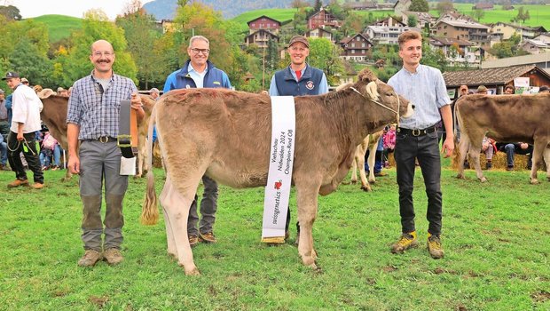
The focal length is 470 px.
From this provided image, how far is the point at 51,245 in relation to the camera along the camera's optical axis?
6.59 metres

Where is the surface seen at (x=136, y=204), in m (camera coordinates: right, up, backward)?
(-2.75, -0.98, -9.39)

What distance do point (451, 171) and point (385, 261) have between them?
8938 millimetres

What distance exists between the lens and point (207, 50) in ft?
21.3

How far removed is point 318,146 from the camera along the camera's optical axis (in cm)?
586

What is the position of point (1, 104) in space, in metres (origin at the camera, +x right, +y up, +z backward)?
(-9.10, 1.70, -15.76)

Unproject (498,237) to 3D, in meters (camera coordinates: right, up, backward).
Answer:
(3.32, -1.21, -7.01)

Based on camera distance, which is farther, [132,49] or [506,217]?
[132,49]

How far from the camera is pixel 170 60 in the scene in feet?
215

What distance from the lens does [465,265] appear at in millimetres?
5758

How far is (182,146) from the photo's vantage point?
540cm

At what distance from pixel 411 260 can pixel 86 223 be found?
4.07 m

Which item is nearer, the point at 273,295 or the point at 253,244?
the point at 273,295

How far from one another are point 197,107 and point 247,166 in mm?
916

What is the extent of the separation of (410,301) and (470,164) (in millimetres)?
11396

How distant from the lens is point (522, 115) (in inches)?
468

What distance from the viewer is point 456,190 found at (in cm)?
1080

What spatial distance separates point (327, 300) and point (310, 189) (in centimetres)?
149

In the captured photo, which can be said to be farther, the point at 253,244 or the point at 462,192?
the point at 462,192

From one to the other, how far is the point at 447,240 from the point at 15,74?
409 inches

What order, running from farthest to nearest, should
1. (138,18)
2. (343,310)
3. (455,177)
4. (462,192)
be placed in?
(138,18), (455,177), (462,192), (343,310)

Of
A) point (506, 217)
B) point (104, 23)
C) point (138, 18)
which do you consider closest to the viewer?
point (506, 217)

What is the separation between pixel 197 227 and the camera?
6820 millimetres
